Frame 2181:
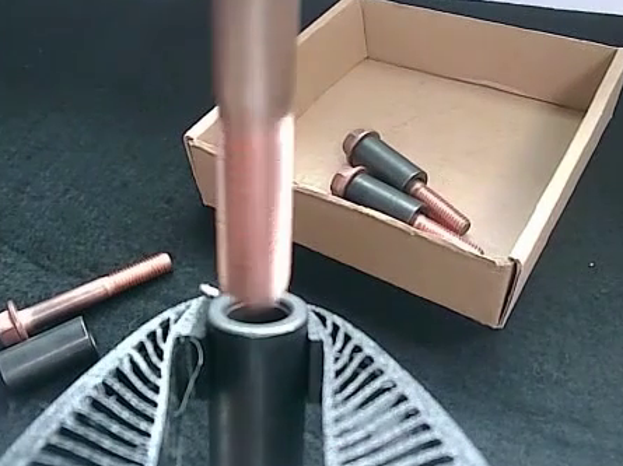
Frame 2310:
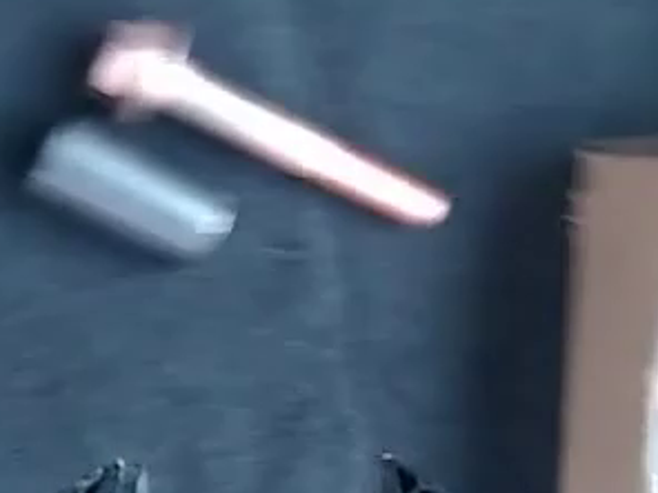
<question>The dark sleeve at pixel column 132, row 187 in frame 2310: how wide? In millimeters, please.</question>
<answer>18 millimetres.</answer>
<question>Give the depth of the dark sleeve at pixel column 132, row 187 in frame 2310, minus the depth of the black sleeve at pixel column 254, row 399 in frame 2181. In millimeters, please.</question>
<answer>77 millimetres.</answer>
